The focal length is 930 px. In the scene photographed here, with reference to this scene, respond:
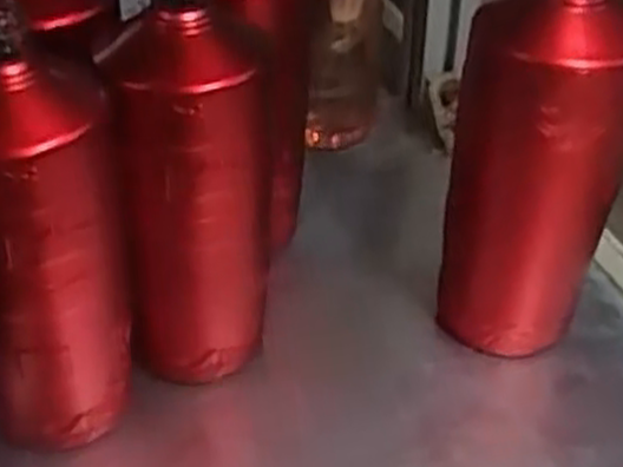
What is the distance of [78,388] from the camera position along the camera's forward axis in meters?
0.42

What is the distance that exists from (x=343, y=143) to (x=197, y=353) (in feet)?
0.90

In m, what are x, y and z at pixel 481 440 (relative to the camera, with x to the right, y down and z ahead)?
(0.084, 0.102, 0.464)

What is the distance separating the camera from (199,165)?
397mm

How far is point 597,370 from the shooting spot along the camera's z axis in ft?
1.64

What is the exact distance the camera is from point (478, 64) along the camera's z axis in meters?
0.45

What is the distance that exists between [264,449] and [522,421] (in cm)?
13.0

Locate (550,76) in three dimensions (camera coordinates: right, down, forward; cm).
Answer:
(10.2, -6.7, 41.9)

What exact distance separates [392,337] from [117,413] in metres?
0.16

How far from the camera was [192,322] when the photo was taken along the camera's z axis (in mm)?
459

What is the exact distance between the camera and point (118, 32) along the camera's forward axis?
410 millimetres

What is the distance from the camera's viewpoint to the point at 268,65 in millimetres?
415

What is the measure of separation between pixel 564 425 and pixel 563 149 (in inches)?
5.53

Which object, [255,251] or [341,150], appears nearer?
[255,251]

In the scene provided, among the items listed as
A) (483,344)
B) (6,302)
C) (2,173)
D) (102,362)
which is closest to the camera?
(2,173)

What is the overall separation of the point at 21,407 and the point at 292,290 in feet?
0.59

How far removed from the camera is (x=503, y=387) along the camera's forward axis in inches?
19.43

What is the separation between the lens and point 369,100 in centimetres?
73.4

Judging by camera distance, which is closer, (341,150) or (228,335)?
(228,335)

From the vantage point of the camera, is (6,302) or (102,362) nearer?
(6,302)

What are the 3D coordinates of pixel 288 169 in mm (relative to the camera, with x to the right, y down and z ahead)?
(-13, -35, 519)

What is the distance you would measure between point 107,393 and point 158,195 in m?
0.11

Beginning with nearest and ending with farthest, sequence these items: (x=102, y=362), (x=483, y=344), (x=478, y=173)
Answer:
(x=102, y=362) < (x=478, y=173) < (x=483, y=344)
